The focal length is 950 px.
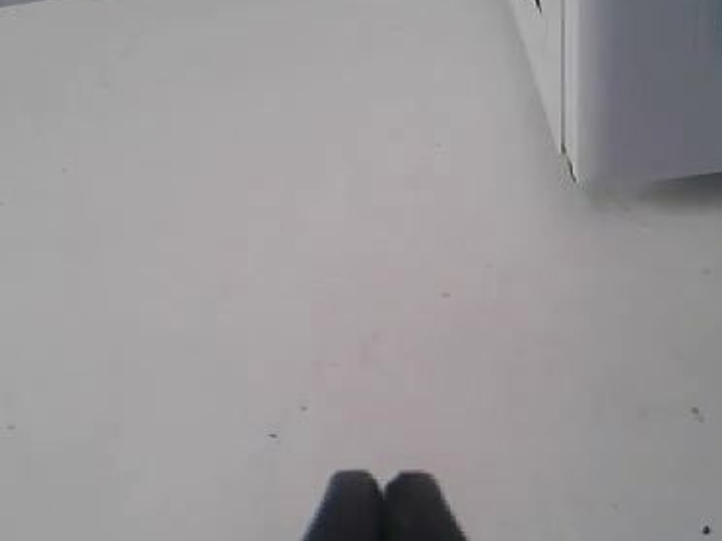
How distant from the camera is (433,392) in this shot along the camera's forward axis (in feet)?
1.179

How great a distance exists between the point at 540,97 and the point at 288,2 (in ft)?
0.775

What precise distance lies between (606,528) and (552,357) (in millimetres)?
83

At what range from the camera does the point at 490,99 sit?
1.753ft

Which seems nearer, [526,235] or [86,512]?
[86,512]

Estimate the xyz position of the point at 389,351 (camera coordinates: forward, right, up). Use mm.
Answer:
(383, 11, -33)

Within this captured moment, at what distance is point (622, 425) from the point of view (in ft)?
1.096

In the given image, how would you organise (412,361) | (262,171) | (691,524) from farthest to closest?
1. (262,171)
2. (412,361)
3. (691,524)

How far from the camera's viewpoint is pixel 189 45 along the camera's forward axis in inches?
25.44

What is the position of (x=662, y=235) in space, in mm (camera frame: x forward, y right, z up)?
(420, 133, 15)

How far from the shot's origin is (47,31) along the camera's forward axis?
69.7 cm

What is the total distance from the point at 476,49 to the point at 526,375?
0.932ft

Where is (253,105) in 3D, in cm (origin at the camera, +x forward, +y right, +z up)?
(56.9, -6.4, 9.8)

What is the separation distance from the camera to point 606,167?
41.4cm

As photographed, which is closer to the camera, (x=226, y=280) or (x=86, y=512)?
(x=86, y=512)

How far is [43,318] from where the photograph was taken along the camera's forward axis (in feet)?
1.424

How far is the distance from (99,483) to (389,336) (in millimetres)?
125

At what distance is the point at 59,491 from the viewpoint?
1.131 ft

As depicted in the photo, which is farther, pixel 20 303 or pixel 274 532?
pixel 20 303

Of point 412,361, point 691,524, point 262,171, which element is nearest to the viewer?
point 691,524

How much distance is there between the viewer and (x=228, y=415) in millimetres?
365

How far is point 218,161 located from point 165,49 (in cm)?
16.1

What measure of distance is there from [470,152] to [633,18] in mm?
131
